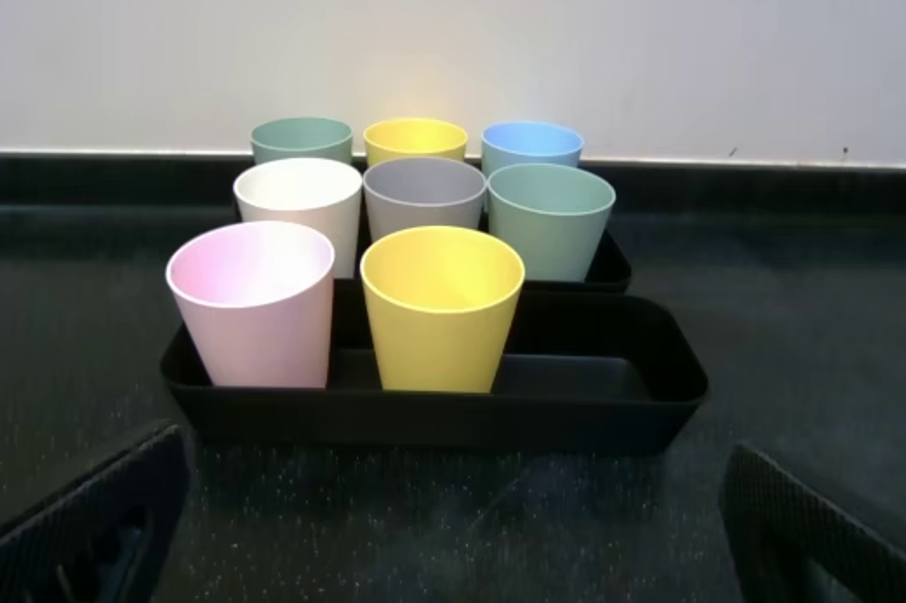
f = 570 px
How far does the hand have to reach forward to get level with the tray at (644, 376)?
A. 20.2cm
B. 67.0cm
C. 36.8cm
A
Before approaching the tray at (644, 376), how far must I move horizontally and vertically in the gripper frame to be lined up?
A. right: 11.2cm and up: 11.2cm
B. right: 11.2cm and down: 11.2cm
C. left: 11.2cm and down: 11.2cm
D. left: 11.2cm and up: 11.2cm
B
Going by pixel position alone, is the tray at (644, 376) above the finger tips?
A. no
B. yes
B
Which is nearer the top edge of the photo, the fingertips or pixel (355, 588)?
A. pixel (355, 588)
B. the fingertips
B
